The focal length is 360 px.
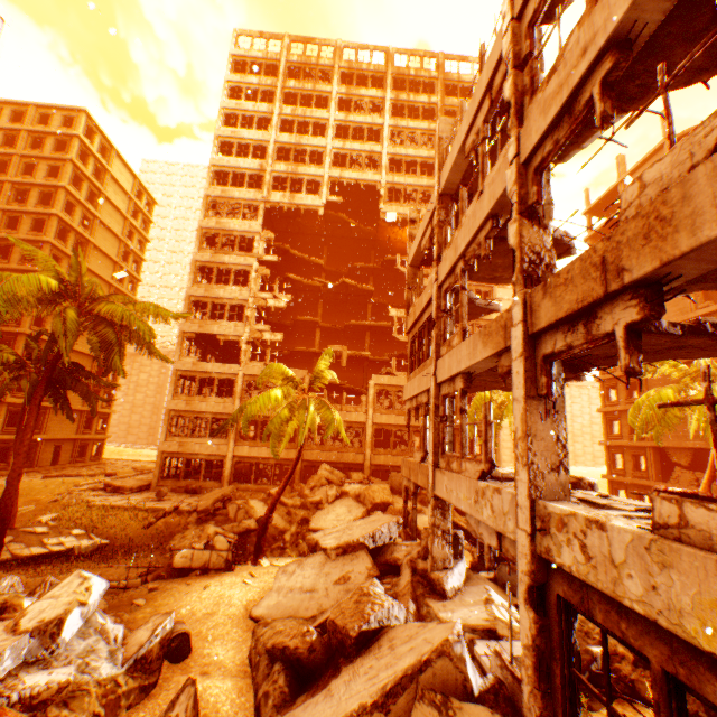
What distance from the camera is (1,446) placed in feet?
101

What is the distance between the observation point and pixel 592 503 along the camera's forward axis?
5.61 m

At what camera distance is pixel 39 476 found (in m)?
31.0

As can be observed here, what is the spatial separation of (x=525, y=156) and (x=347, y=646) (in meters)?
8.96

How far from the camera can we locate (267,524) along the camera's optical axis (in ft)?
46.4

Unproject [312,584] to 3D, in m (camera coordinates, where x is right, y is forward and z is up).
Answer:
(-1.29, 9.98, -6.29)

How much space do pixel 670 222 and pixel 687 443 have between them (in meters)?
31.9

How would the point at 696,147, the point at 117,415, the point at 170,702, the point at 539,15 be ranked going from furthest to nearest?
the point at 117,415, the point at 539,15, the point at 170,702, the point at 696,147

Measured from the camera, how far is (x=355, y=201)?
3497cm

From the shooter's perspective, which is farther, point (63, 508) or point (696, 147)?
point (63, 508)

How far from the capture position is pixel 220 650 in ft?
26.3

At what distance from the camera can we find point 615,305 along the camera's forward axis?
150 inches

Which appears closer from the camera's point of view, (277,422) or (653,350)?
(653,350)

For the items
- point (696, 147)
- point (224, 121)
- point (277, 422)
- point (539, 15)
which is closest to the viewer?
point (696, 147)

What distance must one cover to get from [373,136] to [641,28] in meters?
33.4

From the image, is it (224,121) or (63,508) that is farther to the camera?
(224,121)

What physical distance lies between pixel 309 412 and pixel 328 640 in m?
8.89

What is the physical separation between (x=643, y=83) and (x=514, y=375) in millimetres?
4238

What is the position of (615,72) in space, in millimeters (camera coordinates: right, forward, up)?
(3023, 4215, 3365)

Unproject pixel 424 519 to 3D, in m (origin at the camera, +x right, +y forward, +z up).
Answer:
(3.39, 18.55, -8.32)

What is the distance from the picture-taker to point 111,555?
1531 cm

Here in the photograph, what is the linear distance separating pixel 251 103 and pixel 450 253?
33081mm

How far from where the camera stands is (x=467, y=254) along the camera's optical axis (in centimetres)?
871
